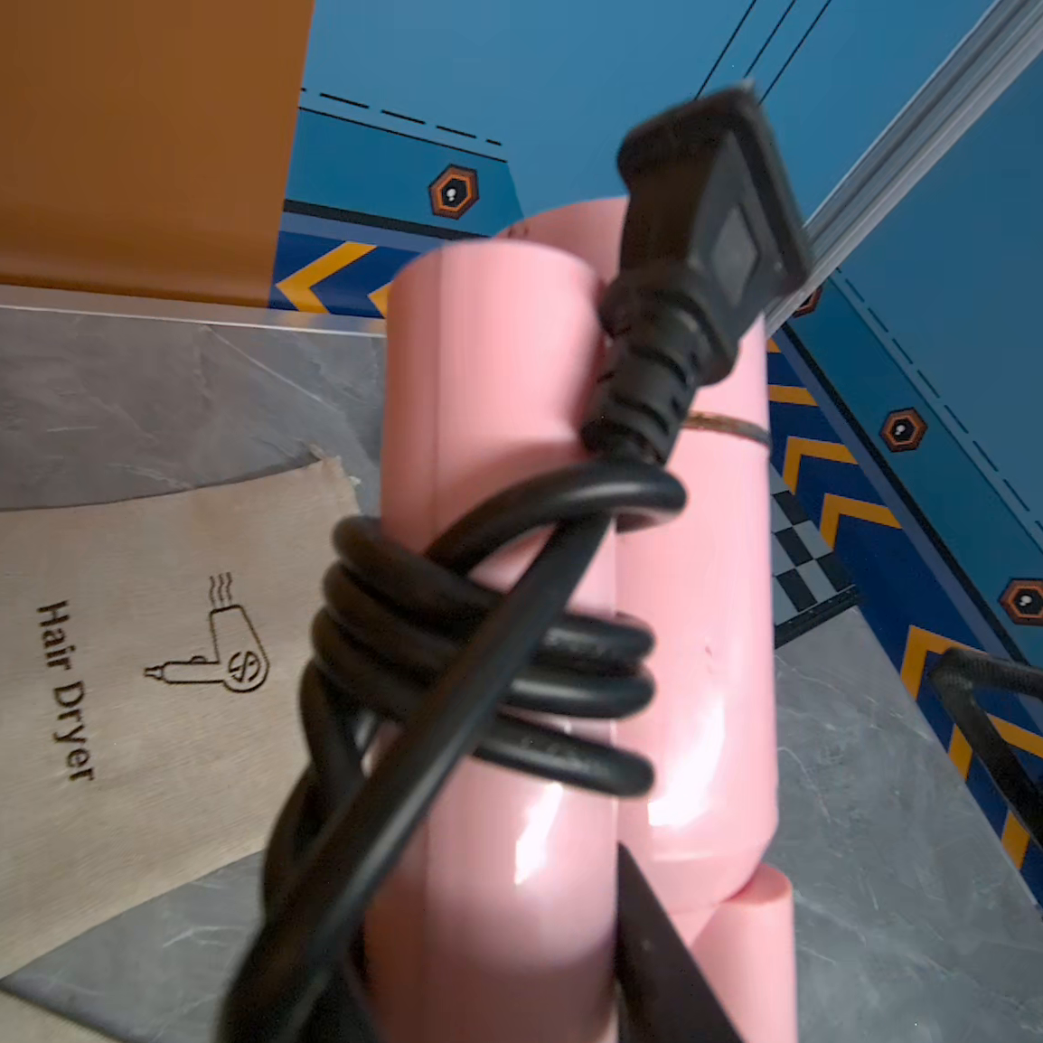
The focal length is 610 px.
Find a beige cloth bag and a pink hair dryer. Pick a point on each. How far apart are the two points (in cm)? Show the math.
Beige cloth bag: pixel (103, 630), depth ≈ 32.9 cm
Pink hair dryer: pixel (530, 909), depth ≈ 6.7 cm
Difference in the image plane ≈ 21.4 cm
Depth difference = 32.9 - 6.7 = 26.2 cm
Straight-line distance = √(difference in the image plane² + depth difference²) = √(21.4² + 26.2²) = 33.8 cm
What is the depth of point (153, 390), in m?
0.421
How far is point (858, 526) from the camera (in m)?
0.710
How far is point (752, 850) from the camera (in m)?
0.107
